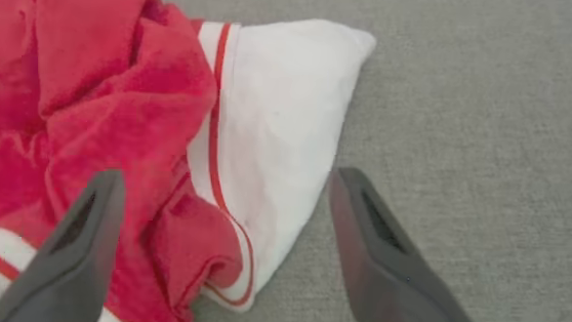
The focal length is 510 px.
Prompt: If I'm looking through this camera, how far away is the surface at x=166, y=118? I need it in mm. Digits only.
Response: 168

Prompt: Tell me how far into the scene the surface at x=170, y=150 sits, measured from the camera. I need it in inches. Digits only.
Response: 6.3

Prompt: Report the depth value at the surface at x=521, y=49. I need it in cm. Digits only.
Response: 26.0

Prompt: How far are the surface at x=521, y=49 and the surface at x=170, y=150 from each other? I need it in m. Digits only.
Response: 0.188

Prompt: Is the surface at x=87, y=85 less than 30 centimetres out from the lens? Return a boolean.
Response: true

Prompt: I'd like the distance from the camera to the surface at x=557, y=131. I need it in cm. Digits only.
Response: 22.7

